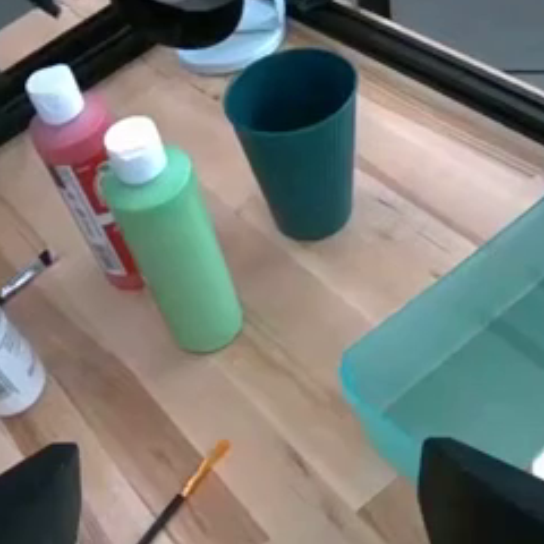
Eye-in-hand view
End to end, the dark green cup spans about 12 cm.
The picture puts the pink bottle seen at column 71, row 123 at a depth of 42 cm.
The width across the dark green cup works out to 7 cm.
